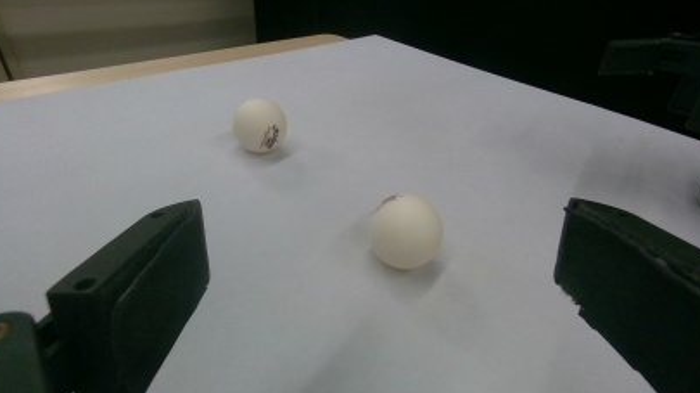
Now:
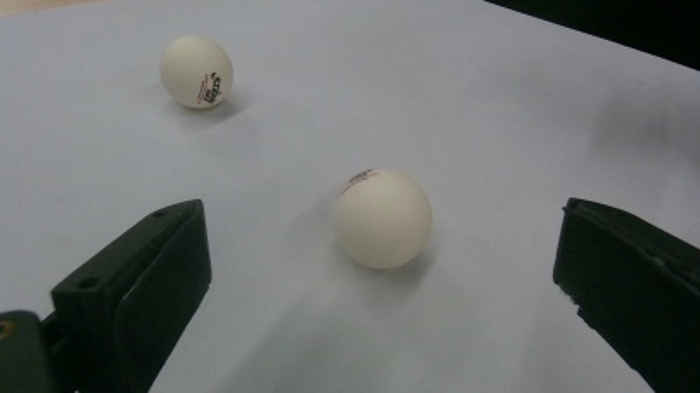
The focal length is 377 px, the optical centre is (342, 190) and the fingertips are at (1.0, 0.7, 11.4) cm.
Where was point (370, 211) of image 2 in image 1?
[398, 222]
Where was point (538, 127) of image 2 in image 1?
[533, 172]
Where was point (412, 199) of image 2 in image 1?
[429, 214]
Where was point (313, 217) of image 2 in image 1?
[351, 233]
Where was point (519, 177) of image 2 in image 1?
[517, 208]
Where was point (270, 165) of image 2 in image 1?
[316, 195]
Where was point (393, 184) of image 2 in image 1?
[414, 204]
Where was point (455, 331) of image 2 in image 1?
[463, 318]
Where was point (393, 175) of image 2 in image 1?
[414, 198]
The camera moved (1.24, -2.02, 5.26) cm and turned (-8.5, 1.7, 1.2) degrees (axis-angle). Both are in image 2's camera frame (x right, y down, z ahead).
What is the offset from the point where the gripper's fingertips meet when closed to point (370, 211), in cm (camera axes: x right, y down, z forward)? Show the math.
Same point in image 1: (398, 222)
Lens distortion: small
Corrected for the turn = (398, 222) rotated by (8.5, -1.7, -1.2) degrees = (387, 165)
Disparity in y = 165 - 211 = -46 px
Pixels from centre = 165 - 190 = -25 px
Depth = (focal length * move down - pixels from centre * move ahead) / disparity = (377 * (-2.02) - (-25) * 5.26) / (-46) = (-761.54 - (-131.5)) / (-46) = -630.04 / (-46) = 13.7 cm
Right of the camera = (x - centre x) * depth / focal length = (370 - 342) * 13.7 / 377 = 1.0 cm
Down from the camera = (y - centre y) * depth / focal length = (211 - 190) * 13.7 / 377 = 0.8 cm
From the fingertips = (right, down, depth) - fingertips = (1.0, 0.8, 13.7) - (1.0, 0.7, 11.4) = (0.0, 0.1, 2.3) cm
Would the fingertips close on that exact spot? no
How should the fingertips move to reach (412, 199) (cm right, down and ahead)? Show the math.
Same point in image 1: (429, 214)
Lens distortion: small
Corrected for the turn = (429, 214) rotated by (8.5, -1.7, -1.2) degrees = (417, 156)
Disparity in y = 156 - 199 = -43 px
Pixels from centre = 156 - 190 = -34 px
Depth = (focal length * move down - pixels from centre * move ahead) / disparity = (377 * (-2.02) - (-34) * 5.26) / (-43) = (-761.54 - (-178.84)) / (-43) = -582.7 / (-43) = 13.6 cm
Right of the camera = (x - centre x) * depth / focal length = (412 - 342) * 13.6 / 377 = 2.5 cm
Down from the camera = (y - centre y) * depth / focal length = (199 - 190) * 13.6 / 377 = 0.3 cm
From the fingertips = (right, down, depth) - fingertips = (2.5, 0.3, 13.6) - (1.0, 0.7, 11.4) = (1.5, -0.4, 2.2) cm
Would the fingertips close on that exact spot? no
